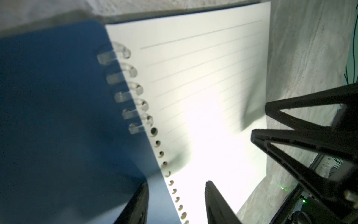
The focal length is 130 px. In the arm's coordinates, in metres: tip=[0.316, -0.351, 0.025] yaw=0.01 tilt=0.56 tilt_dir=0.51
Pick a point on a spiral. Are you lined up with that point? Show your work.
Spiral: pixel (124, 77)
Spot straight below the gripper: (168, 173)
Offset right in the picture ≈ -0.029 m
Offset up in the picture ≈ 0.073 m
Picture right, in the arm's axes = (cos(yaw), sin(yaw)) = (cos(0.01), sin(0.01)) = (1.000, 0.010)
Picture up, in the arm's axes = (-sin(yaw), cos(yaw)) = (-0.010, 1.000)
Move = offset right × picture right + offset up × picture up = -0.029 × (1.000, 0.010) + 0.073 × (-0.010, 1.000) = (-0.030, 0.073) m
Target = tip + move = (0.316, -0.351) + (-0.030, 0.073) = (0.286, -0.278) m
Length of the move = √((-0.030)² + 0.073²) = 0.079 m
Lined up (within 0.02 m)? 0.079 ≥ 0.02, so no
